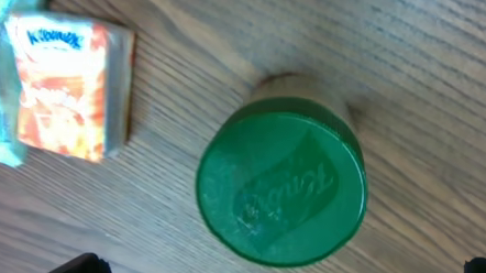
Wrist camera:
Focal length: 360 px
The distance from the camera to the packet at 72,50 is 17.6 cm.
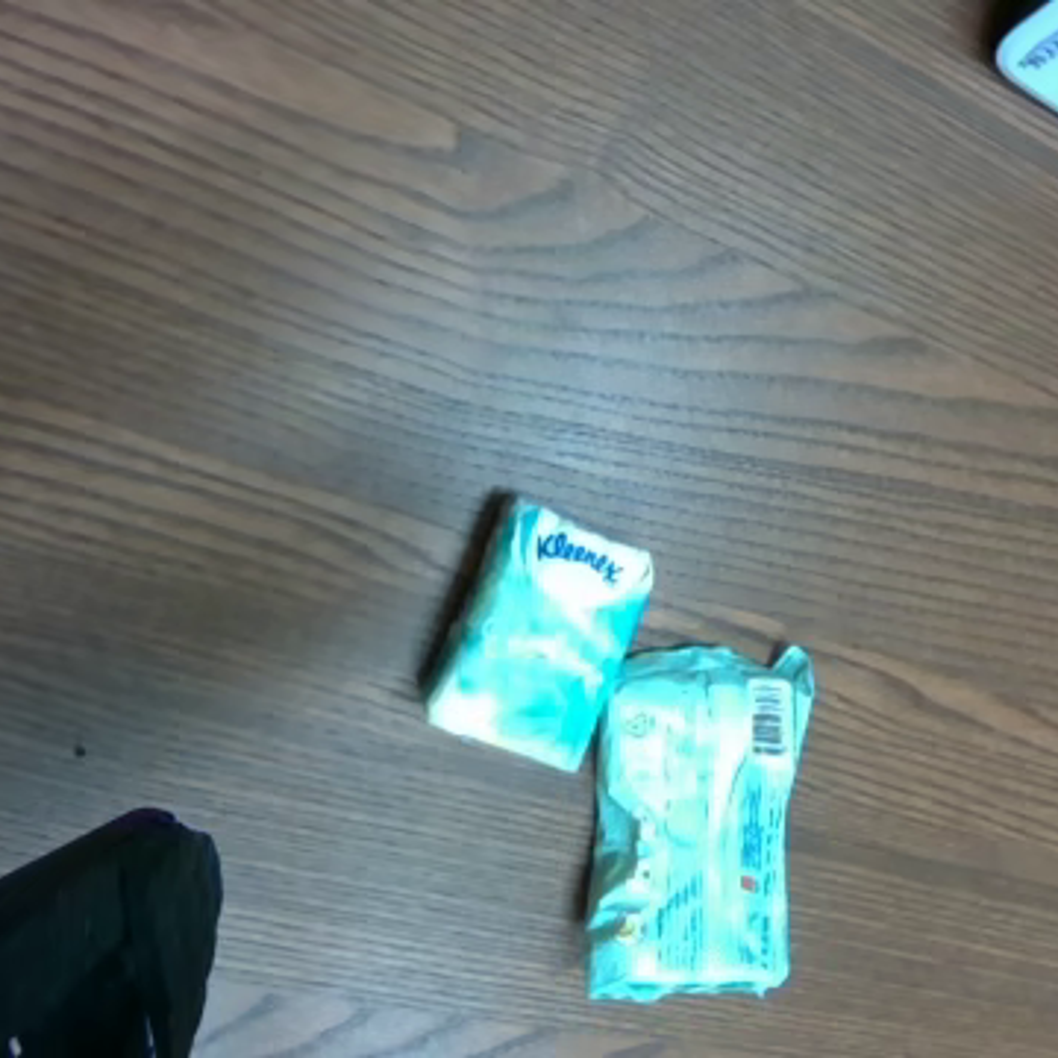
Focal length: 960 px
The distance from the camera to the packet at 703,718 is 32.2 cm.
